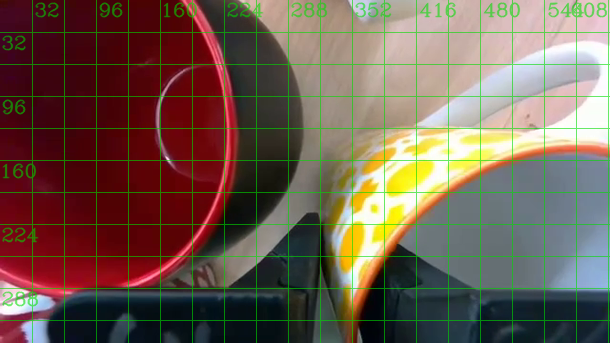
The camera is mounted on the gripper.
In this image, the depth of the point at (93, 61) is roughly 0.13 m.
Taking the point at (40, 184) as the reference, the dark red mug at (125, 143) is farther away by 0.04 m.
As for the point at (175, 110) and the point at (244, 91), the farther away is the point at (175, 110).
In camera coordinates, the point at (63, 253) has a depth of 0.09 m.
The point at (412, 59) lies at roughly 0.17 m from the camera.
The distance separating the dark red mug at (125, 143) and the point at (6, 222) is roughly 0.07 m.
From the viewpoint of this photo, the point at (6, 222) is 0.08 m away.
